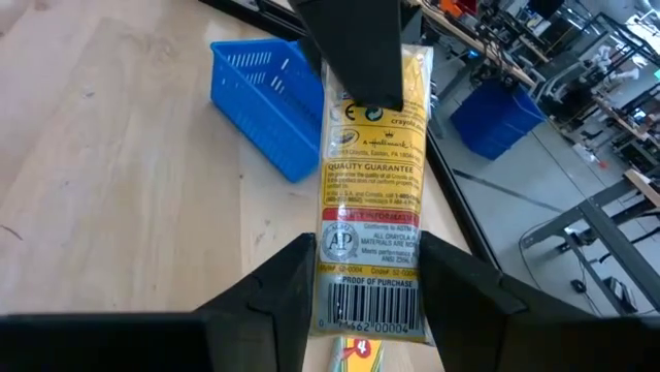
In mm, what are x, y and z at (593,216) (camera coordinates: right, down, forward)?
(1739, 195, 2180)

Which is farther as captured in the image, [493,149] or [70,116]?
[493,149]

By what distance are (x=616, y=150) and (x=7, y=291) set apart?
7240mm

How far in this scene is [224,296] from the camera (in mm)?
64

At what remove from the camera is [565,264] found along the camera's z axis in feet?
8.890

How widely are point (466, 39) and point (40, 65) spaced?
257.4 cm

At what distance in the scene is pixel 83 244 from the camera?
19.8 cm

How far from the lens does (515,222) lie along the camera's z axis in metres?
2.698

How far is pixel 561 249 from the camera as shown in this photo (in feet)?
9.283

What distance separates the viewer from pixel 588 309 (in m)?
2.409

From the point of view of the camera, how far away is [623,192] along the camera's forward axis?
210.7cm

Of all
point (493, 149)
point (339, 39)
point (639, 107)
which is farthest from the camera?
point (639, 107)

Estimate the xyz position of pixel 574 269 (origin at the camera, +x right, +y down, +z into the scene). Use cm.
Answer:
(202.2, 68.1, 273.0)

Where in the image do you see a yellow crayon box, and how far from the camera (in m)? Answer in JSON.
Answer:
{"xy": [373, 186], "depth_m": 0.096}

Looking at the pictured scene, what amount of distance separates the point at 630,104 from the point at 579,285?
400.0cm

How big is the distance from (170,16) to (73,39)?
0.437ft

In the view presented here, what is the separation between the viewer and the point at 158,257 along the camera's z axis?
0.217m

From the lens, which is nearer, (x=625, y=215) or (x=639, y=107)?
(x=625, y=215)
